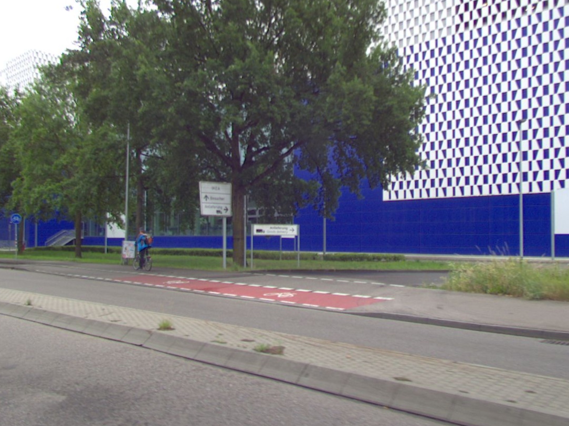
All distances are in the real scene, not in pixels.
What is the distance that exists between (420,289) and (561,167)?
2743cm

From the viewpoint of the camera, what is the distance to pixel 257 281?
62.1 ft

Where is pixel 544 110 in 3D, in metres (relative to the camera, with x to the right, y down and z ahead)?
(18.83, -7.25, 38.68)

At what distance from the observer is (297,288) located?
650 inches

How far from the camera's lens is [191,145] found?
2302 cm

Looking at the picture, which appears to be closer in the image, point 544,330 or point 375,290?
point 544,330

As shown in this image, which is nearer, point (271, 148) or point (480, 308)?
point (480, 308)

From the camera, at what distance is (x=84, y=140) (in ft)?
124

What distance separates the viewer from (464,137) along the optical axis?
4221 centimetres

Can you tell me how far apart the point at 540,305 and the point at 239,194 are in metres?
15.3

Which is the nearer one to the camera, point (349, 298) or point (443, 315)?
point (443, 315)

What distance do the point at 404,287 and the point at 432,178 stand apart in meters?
29.1

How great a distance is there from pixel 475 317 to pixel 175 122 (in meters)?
14.6

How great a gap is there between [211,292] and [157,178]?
16420mm

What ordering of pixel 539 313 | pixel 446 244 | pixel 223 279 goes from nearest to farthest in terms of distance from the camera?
pixel 539 313 < pixel 223 279 < pixel 446 244

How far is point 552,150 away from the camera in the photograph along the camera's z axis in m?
38.3

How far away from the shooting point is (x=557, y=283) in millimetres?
12323

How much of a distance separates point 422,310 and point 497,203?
105 feet

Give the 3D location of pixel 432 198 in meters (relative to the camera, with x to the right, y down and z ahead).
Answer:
(12.24, -1.12, 43.67)

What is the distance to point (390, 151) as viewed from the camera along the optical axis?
918 inches

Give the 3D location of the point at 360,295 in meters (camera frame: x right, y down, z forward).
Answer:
(2.11, 2.24, 14.52)

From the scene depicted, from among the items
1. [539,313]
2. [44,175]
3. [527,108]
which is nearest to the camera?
[539,313]

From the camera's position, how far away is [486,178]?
4108 centimetres
